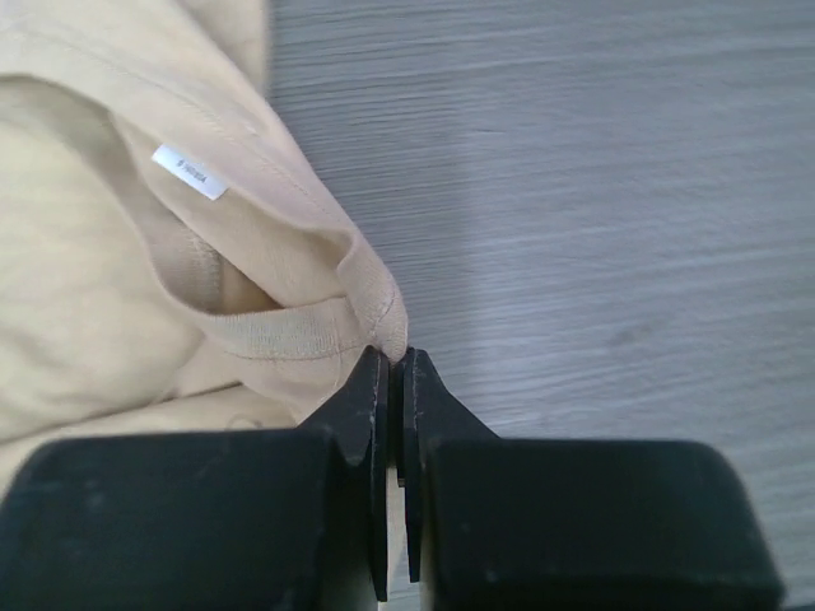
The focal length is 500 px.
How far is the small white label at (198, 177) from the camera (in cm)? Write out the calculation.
True span ≈ 3.0 cm
Opposite edges: (158, 149), (222, 194)
Span in pixels = √((222 − 158)² + (194 − 149)²) = 78 px
Distance = focal length × true span ÷ span in pixels = 500 × 3.0 ÷ 78 = 19.2 cm
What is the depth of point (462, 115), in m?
0.235
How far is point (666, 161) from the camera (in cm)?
24.2
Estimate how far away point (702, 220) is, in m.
0.244
